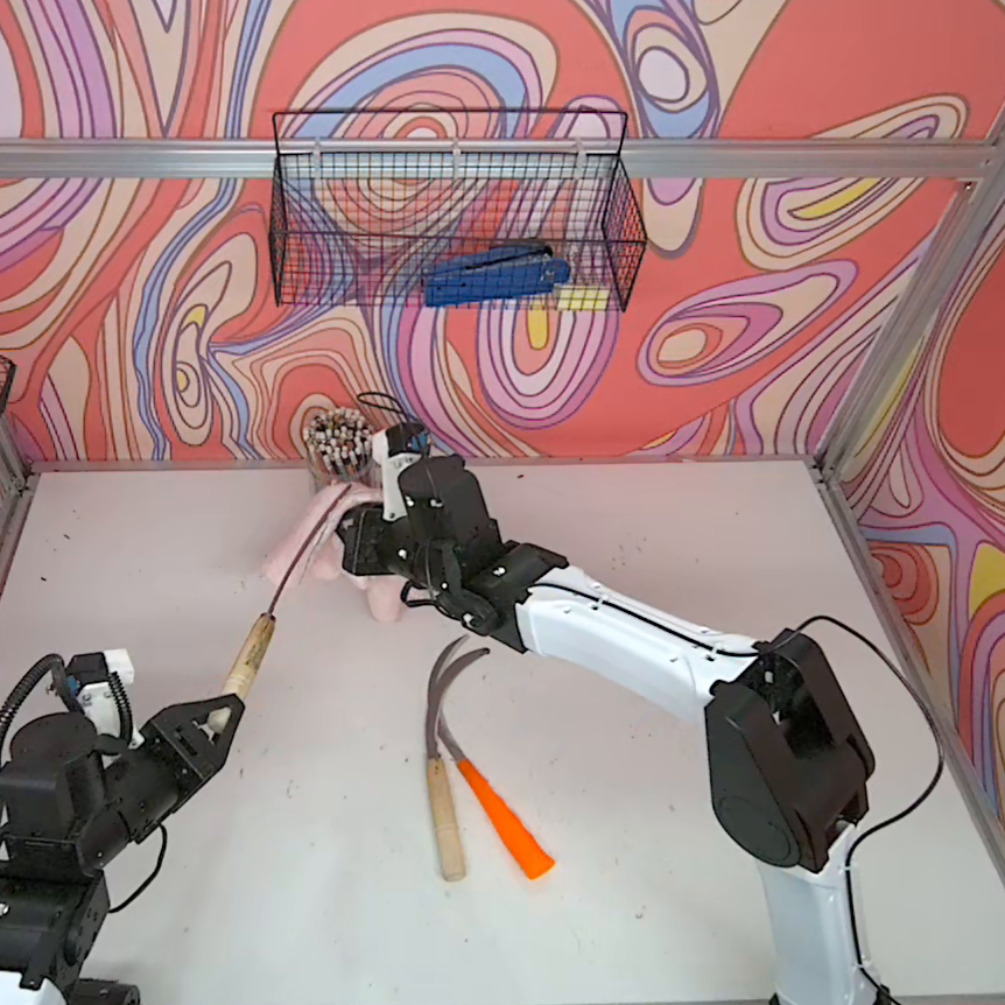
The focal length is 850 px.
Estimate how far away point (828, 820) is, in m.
0.54
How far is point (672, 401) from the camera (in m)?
1.19
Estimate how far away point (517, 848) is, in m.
0.87
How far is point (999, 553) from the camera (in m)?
0.93
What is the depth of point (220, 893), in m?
0.89
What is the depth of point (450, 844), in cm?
87.1
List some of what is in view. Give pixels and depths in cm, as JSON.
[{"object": "orange handle sickle", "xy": [512, 824], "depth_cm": 88.6}]
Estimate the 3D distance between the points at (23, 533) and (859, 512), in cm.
116.7
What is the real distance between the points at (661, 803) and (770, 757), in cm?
42.1
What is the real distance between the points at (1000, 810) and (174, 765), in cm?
89.5
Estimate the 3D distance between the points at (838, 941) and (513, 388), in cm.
77.3
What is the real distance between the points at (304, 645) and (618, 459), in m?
0.56
